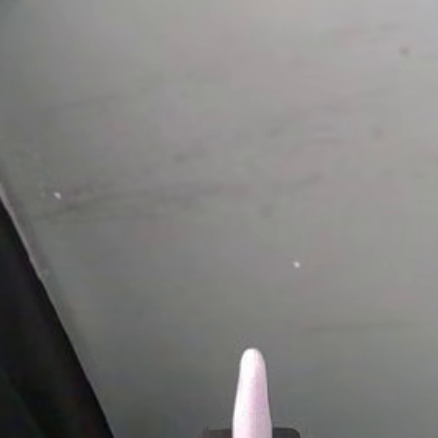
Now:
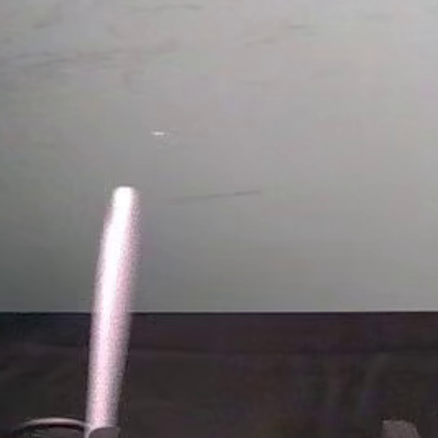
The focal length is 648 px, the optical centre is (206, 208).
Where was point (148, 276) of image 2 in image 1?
[285, 405]
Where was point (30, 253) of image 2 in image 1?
[163, 374]
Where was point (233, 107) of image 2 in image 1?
[379, 240]
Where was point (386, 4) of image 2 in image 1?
out of view
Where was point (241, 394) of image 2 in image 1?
out of view
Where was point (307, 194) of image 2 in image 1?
out of view
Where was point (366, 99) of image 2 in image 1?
out of view
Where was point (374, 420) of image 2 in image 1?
out of view
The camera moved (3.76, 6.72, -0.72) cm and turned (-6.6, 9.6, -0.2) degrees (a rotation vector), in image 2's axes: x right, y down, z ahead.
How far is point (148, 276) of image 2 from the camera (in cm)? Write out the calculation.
In image 1: (285, 405)
Lens distortion: small
Corrected for the turn = (285, 405) rotated by (6.6, -9.6, 0.2) degrees = (175, 325)
Parallax in y = 325 - 276 = 49 px
Pixels from centre = 325 - 208 = 117 px
Depth = (focal length * move down - pixels from centre * move ahead) / parallax = (648 * 6.72 - 117 * (-0.72)) / 49 = (4354.56 - (-84.24)) / 49 = 4438.8 / 49 = 90.6 cm
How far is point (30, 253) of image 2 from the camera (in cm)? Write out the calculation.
In image 1: (163, 374)
Lens distortion: small
Corrected for the turn = (163, 374) rotated by (6.6, -9.6, 0.2) degrees = (53, 299)
Parallax in y = 299 - 253 = 46 px
Pixels from centre = 299 - 208 = 91 px
Depth = (focal length * move down - pixels from centre * move ahead) / parallax = (648 * 6.72 - 91 * (-0.72)) / 46 = (4354.56 - (-65.52)) / 46 = 4420.08 / 46 = 96.1 cm
